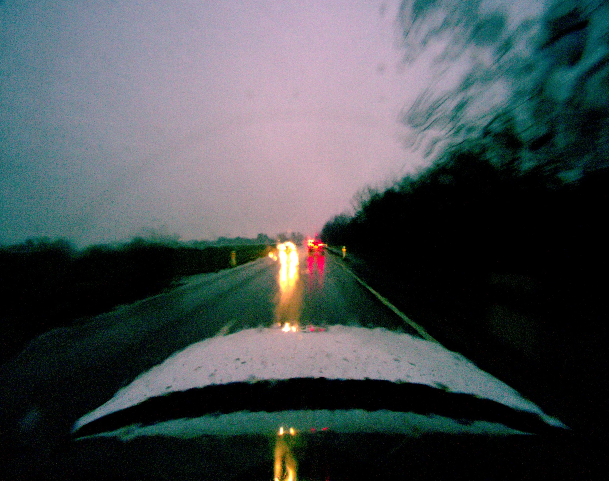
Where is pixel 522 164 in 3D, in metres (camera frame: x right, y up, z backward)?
(7.69, 2.64, -8.22)

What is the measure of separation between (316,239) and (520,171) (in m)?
18.2

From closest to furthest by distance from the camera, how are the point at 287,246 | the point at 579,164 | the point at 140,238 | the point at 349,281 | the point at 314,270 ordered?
the point at 349,281 → the point at 579,164 → the point at 140,238 → the point at 314,270 → the point at 287,246

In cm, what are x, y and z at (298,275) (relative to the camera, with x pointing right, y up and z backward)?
(-46, -157, -997)

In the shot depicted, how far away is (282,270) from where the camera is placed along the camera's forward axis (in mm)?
12443

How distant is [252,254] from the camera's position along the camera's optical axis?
27350mm

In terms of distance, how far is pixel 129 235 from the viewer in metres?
13.2

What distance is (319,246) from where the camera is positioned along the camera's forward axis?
24.6m

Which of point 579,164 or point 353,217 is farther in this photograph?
point 353,217

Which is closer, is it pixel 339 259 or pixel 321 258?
pixel 339 259

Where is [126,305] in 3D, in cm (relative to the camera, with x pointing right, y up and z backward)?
(-514, -185, -644)

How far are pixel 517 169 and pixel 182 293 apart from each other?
1200 cm

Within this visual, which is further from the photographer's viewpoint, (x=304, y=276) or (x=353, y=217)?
(x=353, y=217)

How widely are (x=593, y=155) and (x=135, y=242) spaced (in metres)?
24.2

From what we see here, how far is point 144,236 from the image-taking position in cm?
1370

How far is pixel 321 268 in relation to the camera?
79.7 feet

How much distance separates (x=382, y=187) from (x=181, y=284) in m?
16.1

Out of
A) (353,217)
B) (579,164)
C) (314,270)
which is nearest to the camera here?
(579,164)

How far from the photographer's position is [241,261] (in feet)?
65.6

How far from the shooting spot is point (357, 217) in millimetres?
33458

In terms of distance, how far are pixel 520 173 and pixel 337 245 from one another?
13678 millimetres

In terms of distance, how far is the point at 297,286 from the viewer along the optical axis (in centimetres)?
781

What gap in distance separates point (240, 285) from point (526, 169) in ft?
35.5
